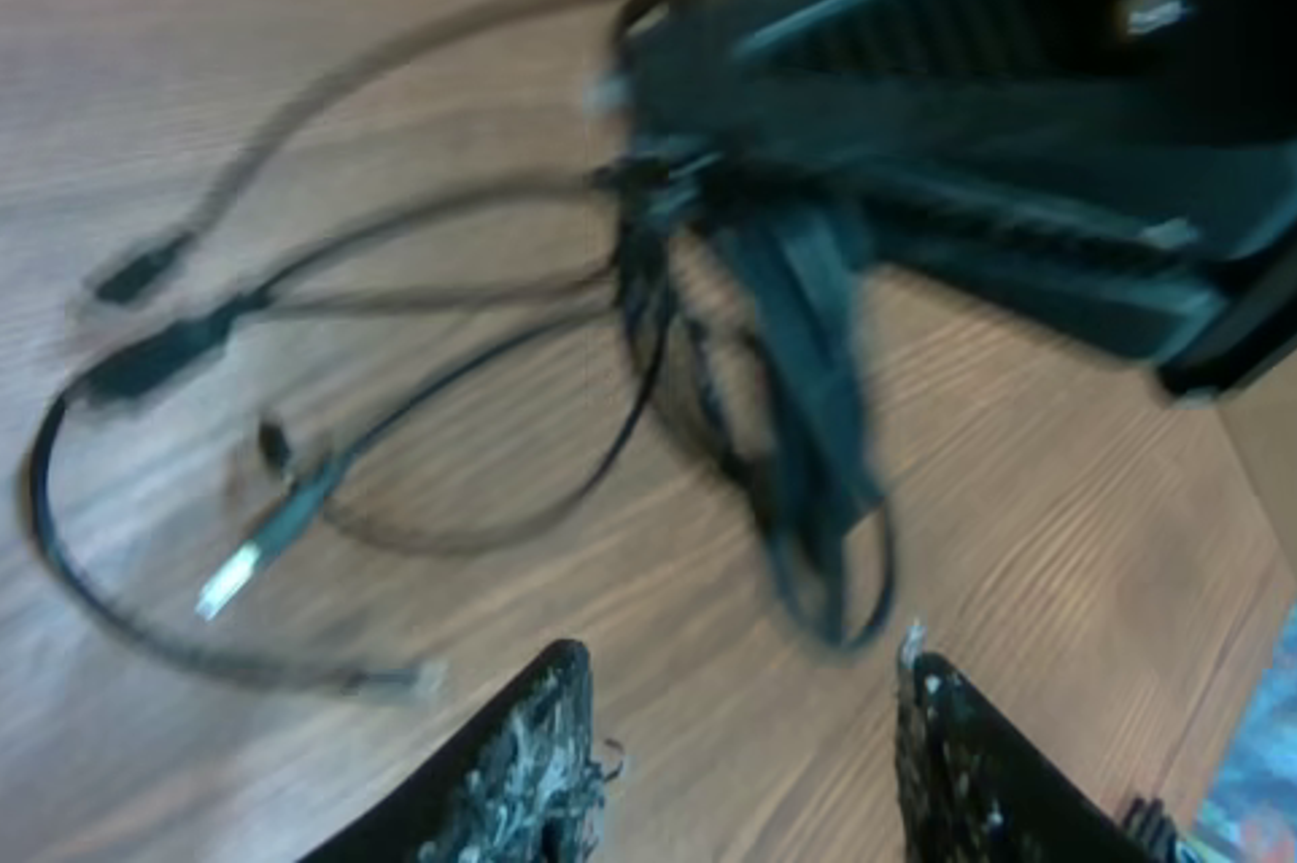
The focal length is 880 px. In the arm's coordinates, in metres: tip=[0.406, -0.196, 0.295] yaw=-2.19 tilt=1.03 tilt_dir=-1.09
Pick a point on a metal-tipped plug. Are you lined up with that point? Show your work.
Metal-tipped plug: pixel (289, 516)
Spot straight below the gripper: (248, 730)
Offset right in the picture ≈ -0.002 m
Offset up in the picture ≈ 0.079 m
Picture right, in the arm's axes = (cos(yaw), sin(yaw)) = (cos(-2.19), sin(-2.19)) = (-0.580, -0.814)
Picture up, in the arm's axes = (-sin(yaw), cos(yaw)) = (0.814, -0.580)
Move = offset right × picture right + offset up × picture up = -0.002 × (-0.580, -0.814) + 0.079 × (0.814, -0.580) = (0.065, -0.044) m
Target = tip + move = (0.406, -0.196) + (0.065, -0.044) = (0.471, -0.240) m
Length of the move = √(0.065² + (-0.044)²) = 0.078 m
Lined up (within 0.02 m)? 0.078 ≥ 0.02, so no
